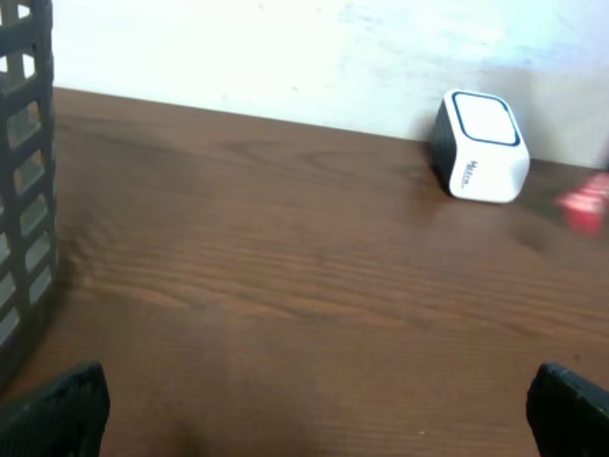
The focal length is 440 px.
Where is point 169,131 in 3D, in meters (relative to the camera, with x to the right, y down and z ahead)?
(-0.157, -0.112, 0.519)

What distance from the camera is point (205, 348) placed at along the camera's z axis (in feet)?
0.931

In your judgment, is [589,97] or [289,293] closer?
[289,293]

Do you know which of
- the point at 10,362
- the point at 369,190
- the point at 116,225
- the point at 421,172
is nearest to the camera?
the point at 10,362

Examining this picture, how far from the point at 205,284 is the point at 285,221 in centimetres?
10.9

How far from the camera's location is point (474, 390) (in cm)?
29.0

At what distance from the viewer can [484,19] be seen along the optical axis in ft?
1.745

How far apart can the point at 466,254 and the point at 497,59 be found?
0.297m

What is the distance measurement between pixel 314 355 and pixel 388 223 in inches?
7.32

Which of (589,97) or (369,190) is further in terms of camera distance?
(589,97)

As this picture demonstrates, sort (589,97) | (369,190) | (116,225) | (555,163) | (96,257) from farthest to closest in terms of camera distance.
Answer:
(555,163), (589,97), (369,190), (116,225), (96,257)

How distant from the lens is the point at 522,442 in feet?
0.864

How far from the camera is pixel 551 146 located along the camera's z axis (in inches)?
24.78

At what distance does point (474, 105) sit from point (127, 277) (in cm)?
42.3

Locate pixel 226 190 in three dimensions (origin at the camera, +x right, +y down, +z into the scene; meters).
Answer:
(-0.076, -0.037, 0.438)

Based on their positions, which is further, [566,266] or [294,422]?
[566,266]

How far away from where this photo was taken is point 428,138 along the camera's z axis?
2.029 ft

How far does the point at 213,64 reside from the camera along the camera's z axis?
0.558m

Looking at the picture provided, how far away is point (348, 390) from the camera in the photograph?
0.275 meters

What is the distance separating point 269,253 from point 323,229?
6.5 centimetres

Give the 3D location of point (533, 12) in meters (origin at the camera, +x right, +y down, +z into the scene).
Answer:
(0.279, -0.262, 0.529)

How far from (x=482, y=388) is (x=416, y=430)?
2.51 inches

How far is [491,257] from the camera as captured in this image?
0.419 metres
